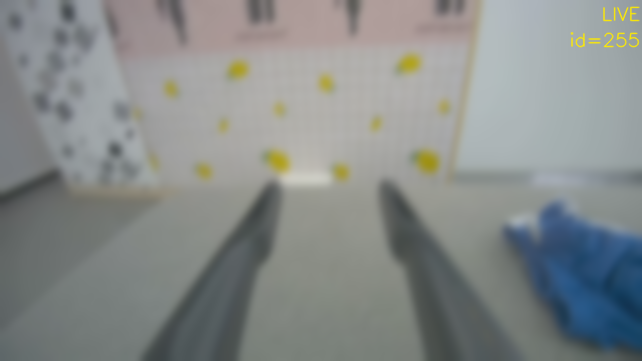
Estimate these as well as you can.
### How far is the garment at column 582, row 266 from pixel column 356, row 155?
77.9 centimetres.

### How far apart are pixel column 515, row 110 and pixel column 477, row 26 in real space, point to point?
46.0 centimetres.

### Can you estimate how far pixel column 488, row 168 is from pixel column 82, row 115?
184.7 centimetres.

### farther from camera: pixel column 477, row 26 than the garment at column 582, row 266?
Yep.

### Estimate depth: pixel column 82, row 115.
103.0 centimetres.

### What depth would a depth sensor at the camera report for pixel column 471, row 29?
75.7 centimetres.

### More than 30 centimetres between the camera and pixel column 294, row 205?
Yep.

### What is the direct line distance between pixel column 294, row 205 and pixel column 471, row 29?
80.8 centimetres.

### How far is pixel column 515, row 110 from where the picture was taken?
100.3 centimetres.

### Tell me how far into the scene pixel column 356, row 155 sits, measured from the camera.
97.2 centimetres.

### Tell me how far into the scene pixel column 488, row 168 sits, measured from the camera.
112.1 centimetres.

